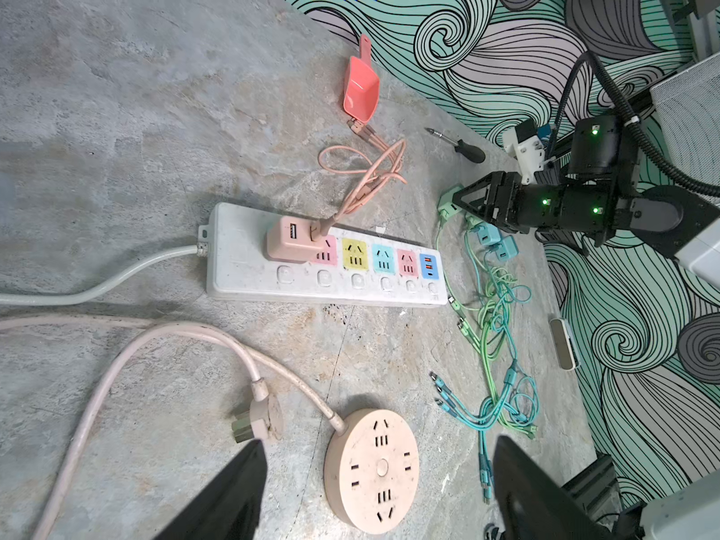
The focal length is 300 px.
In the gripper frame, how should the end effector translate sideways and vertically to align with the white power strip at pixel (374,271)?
Left 4 mm, down 67 mm
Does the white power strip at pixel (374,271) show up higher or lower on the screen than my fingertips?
Higher
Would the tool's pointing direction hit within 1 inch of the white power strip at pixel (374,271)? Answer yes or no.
No
